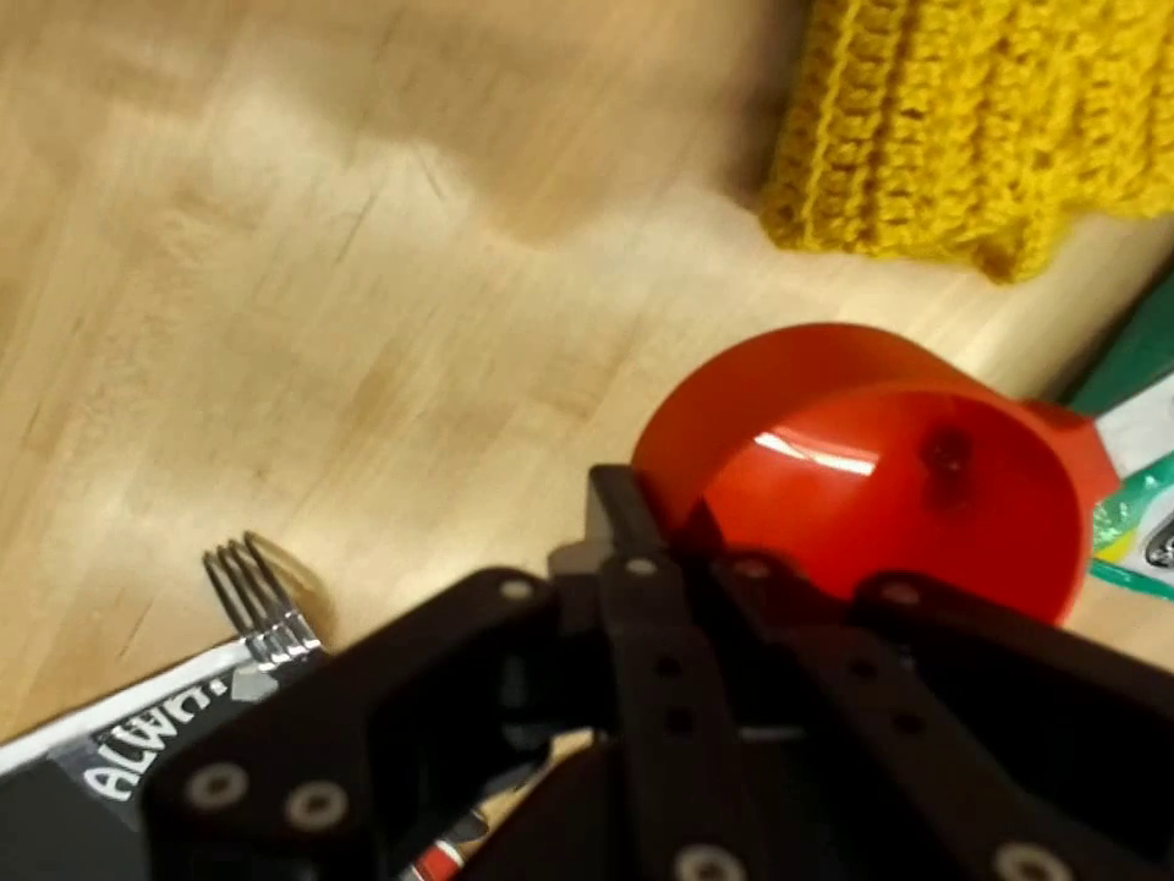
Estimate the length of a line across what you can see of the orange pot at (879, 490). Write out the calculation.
True size ≈ 7.7 cm
Opposite edges: (669, 395), (1090, 547)
Size in the image = √((1090 − 669)² + (547 − 395)²) = 448 px
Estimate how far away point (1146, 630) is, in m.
0.422
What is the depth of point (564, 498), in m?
0.339
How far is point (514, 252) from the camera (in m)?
0.290
